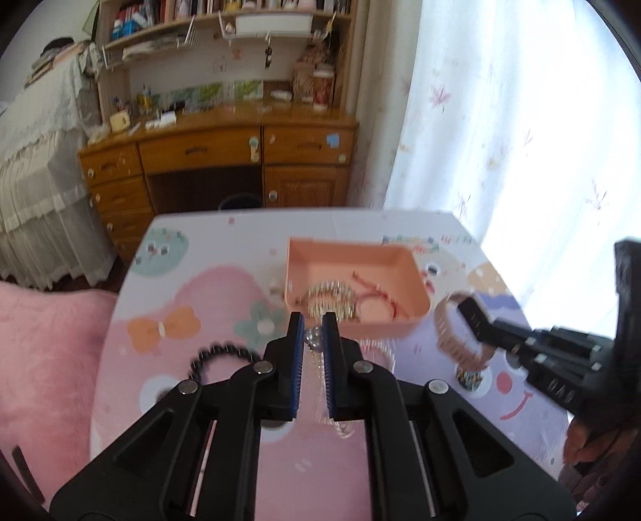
What's the camera's distance to pixel (226, 361)?
Options: 11.2 cm | 24.3 cm | 52.6 cm | 114.1 cm
Answer: 24.3 cm
Estimate how far from the lens pixel (340, 285) is.
Options: 57.1 cm | 33.4 cm | 11.4 cm | 19.5 cm
Answer: 33.4 cm
Tell me the distance from the viewpoint to pixel (410, 53).
Options: 75.0 cm | 186.2 cm | 47.6 cm | 118.2 cm
Answer: 47.6 cm
Can you tell me whether pixel (465, 217) or pixel (351, 374) is closer to the camera?
Options: pixel (465, 217) | pixel (351, 374)
Answer: pixel (351, 374)
Give the 3D distance separating pixel (226, 361) and pixel (410, 53).
Options: 42.9 cm | 79.3 cm | 146.7 cm | 271.4 cm
Answer: 79.3 cm
How far away does pixel (340, 107) sit from the point where this was shot?
Options: 47.8 cm | 23.9 cm | 11.9 cm | 95.6 cm
Answer: 95.6 cm
Is pixel (335, 177) less than 40 cm away from where the picture was taken?
Options: Yes | No
Answer: No
